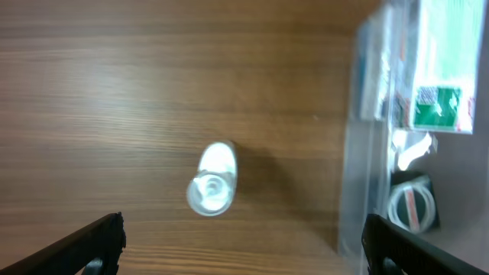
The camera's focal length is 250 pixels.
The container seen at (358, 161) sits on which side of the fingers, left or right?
right

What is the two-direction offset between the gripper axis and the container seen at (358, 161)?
5.5 inches to the right, then 3.5 inches down

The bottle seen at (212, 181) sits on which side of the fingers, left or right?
left

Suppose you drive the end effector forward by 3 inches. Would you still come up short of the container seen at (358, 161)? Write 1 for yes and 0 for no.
1

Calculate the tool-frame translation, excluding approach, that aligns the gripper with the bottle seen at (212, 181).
0.8 inches to the left, then 1.1 inches down

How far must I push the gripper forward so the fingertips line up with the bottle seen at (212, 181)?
about 2.7 inches

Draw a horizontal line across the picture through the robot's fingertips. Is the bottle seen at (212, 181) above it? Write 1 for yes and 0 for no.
1

